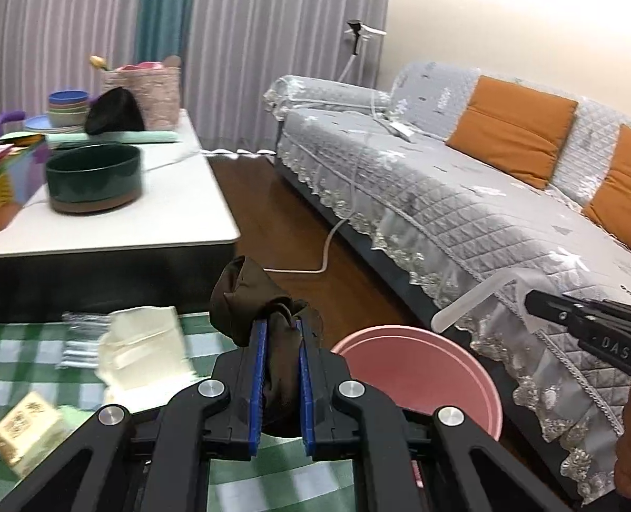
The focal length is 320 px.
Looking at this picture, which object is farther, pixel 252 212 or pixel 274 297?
pixel 252 212

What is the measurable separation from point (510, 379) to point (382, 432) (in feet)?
2.25

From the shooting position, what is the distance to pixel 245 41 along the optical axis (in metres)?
1.75

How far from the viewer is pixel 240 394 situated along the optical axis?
0.08 meters

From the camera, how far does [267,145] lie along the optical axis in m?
2.23

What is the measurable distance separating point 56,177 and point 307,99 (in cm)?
149.3

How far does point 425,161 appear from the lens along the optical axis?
886mm

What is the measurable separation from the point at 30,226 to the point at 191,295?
0.731 feet

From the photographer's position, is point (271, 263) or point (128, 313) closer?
point (128, 313)

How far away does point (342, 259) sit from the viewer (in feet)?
3.73

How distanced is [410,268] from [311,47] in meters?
1.87

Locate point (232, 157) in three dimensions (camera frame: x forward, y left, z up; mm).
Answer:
(2058, 553, 662)

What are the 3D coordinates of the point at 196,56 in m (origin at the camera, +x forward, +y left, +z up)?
(1.687, 0.736, 1.285)

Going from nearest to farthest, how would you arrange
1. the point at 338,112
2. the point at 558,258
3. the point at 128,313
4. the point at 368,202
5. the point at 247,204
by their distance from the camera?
the point at 128,313 → the point at 558,258 → the point at 368,202 → the point at 247,204 → the point at 338,112

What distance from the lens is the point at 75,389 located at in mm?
228

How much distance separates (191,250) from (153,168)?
26.7 cm

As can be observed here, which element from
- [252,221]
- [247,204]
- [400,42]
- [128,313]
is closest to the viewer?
[128,313]

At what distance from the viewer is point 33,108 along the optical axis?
1.32 m

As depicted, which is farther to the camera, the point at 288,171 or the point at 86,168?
the point at 288,171

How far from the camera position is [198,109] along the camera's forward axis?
1.91m

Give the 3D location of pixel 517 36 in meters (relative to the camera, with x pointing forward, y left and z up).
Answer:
(1.029, -0.980, 0.994)

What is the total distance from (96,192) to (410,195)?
71.4 cm

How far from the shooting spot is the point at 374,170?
940 millimetres
